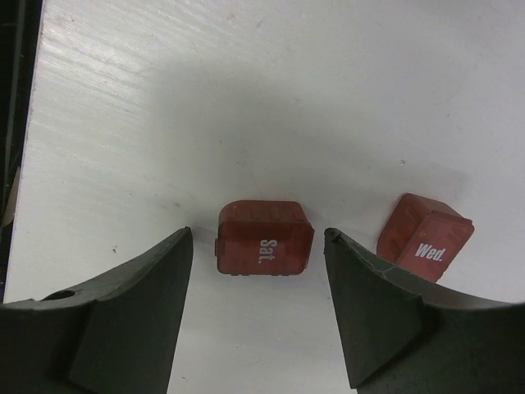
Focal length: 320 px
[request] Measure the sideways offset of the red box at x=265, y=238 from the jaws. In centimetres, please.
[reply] right: 0.3
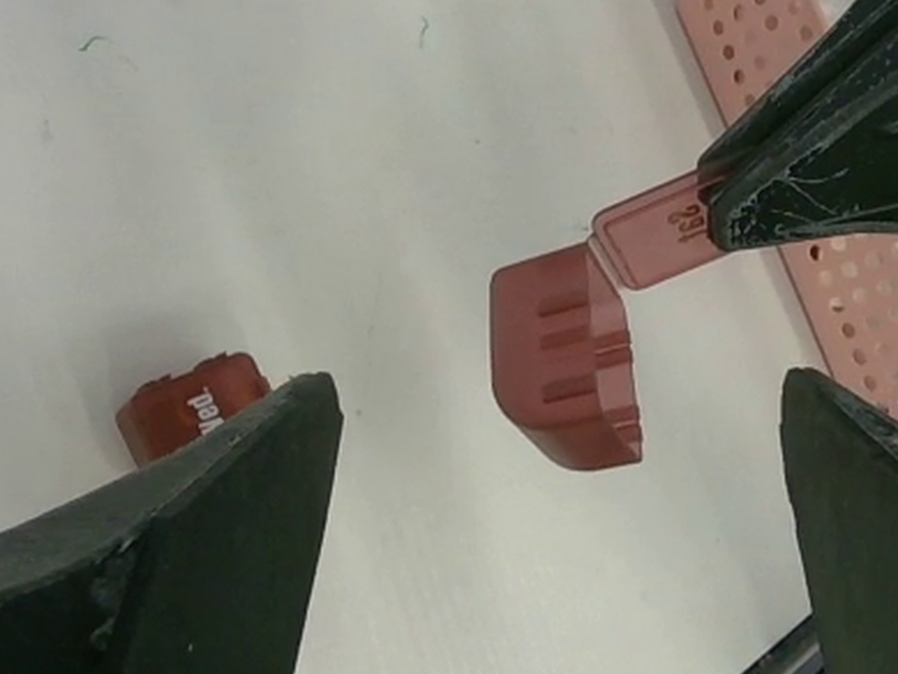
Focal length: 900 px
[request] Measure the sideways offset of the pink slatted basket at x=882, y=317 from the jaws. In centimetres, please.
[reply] right: 16.4
